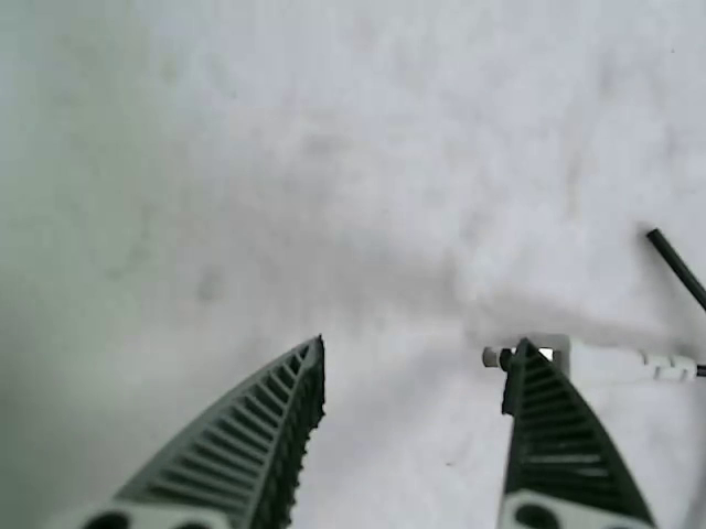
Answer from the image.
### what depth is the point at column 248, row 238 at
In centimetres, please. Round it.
Approximately 14 centimeters.

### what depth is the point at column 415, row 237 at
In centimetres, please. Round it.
Approximately 14 centimeters.

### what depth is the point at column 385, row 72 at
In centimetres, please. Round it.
Approximately 13 centimeters.

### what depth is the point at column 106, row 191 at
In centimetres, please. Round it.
Approximately 14 centimeters.

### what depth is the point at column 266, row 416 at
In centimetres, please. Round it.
Approximately 9 centimeters.

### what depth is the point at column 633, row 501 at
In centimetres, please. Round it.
Approximately 8 centimeters.

